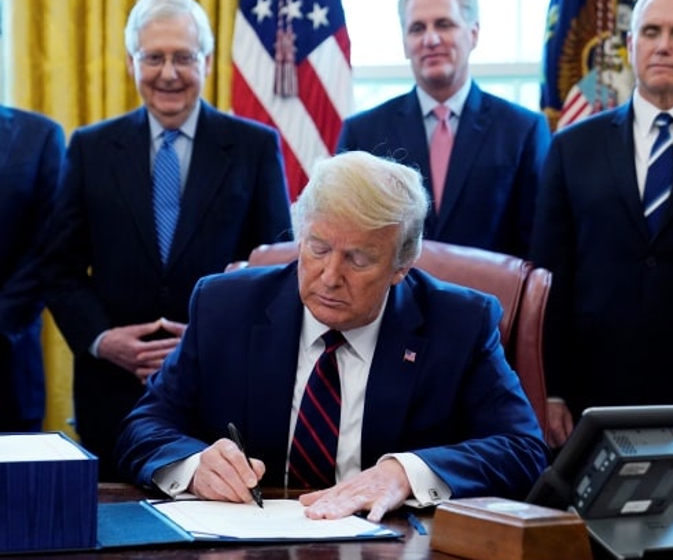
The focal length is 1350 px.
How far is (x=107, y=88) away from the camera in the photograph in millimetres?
5810

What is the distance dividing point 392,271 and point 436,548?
84 centimetres

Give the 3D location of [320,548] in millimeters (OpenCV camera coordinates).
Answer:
(-26, 444, 2243)

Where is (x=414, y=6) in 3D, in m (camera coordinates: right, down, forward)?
(0.27, -0.95, 4.68)

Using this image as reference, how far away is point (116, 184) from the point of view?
4368 mm

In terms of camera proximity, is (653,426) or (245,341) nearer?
(653,426)

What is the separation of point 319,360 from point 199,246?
55.1 inches

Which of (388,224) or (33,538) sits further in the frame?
(388,224)

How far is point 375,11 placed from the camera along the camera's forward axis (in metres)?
6.16

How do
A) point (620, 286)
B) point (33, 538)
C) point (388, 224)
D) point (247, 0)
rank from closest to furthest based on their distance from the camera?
point (33, 538) → point (388, 224) → point (620, 286) → point (247, 0)

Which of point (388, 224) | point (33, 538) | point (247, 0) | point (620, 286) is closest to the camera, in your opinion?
point (33, 538)

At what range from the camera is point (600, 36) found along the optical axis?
5367 millimetres

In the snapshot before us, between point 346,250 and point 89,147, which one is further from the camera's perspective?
point 89,147

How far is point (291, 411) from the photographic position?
3.00 m

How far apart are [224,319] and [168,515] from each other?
73cm

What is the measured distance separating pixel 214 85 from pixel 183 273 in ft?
5.67

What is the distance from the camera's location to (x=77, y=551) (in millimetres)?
2175

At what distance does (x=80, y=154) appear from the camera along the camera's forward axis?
14.7ft

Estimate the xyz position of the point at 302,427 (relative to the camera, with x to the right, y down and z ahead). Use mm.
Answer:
(-73, 322, 2956)

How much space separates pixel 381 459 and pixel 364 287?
400mm

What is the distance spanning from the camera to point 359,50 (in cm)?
615

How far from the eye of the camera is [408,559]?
2.19 m

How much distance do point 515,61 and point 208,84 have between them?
137cm
